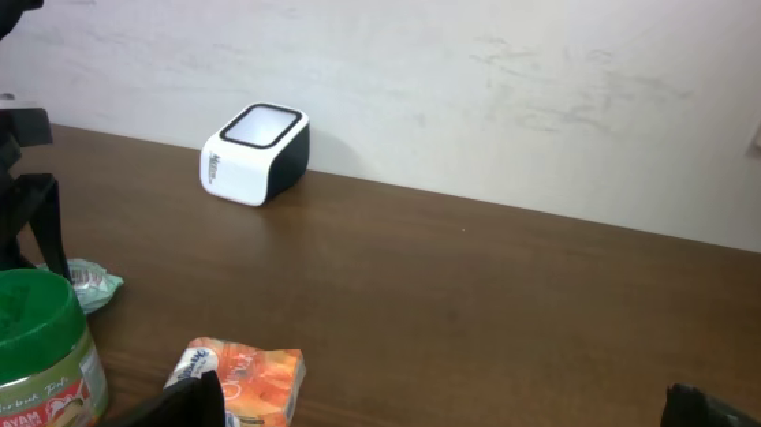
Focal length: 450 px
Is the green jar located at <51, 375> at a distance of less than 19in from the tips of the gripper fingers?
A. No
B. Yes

B

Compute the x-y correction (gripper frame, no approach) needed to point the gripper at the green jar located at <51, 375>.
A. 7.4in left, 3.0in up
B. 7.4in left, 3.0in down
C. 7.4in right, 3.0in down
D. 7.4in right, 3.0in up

B

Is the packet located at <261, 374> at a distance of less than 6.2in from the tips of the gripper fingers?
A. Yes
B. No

B

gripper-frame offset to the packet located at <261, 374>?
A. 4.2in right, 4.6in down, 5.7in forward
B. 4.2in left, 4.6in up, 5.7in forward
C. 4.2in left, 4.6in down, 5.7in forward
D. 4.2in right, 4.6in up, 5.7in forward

C

